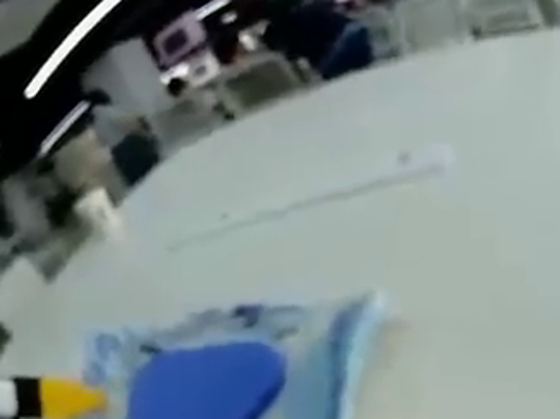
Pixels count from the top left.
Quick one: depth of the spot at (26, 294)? 160.3 cm
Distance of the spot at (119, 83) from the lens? 490.2 cm
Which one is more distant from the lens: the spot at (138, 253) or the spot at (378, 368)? the spot at (138, 253)
